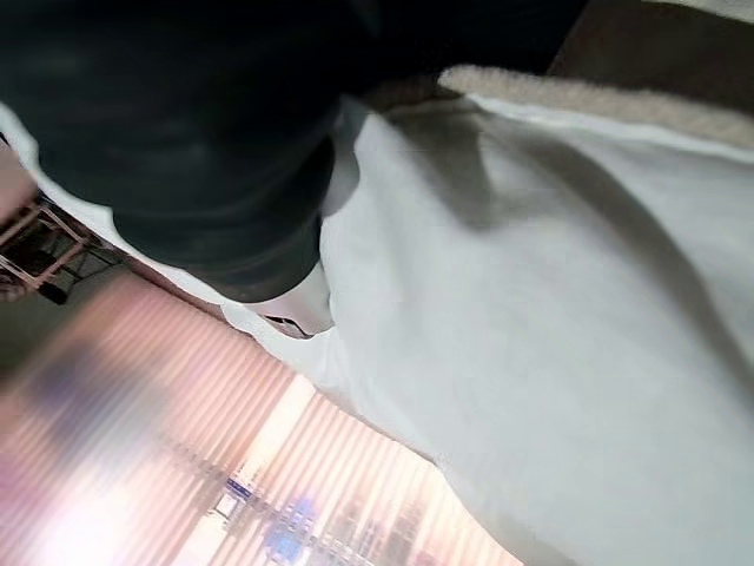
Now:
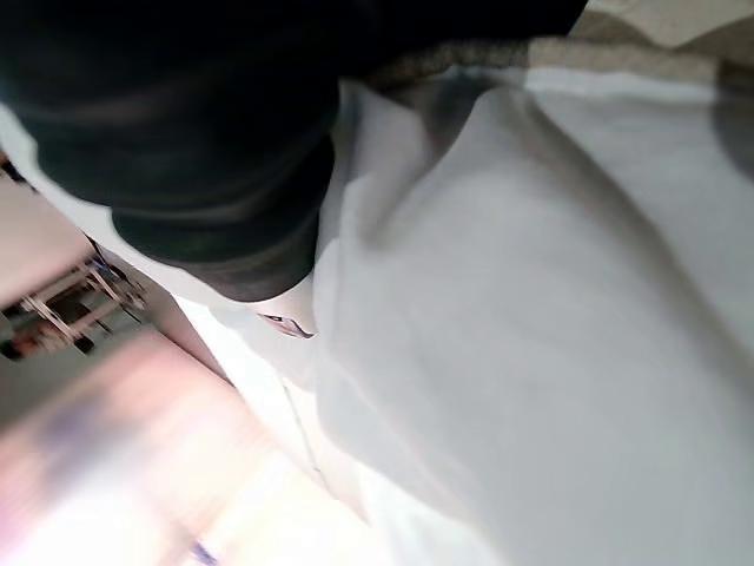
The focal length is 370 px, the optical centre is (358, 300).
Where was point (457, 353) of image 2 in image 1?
out of view
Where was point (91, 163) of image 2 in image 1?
on the gripper
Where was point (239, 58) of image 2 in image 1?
on the gripper
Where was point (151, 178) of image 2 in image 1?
on the gripper
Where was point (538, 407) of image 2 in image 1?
out of view
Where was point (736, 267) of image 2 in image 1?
out of view
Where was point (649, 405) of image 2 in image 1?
out of view
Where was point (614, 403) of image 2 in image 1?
out of view
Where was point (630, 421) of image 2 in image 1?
out of view
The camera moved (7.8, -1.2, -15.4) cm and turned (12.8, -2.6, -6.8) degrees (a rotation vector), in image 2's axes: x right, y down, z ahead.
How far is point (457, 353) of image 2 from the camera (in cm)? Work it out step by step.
In image 1: out of view, so can't triangulate
Depth by eye ≈ 8.7 cm
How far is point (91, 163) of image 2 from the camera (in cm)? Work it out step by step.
In image 1: it moves with the camera, so can't triangulate
Depth by eye ≈ 7.2 cm
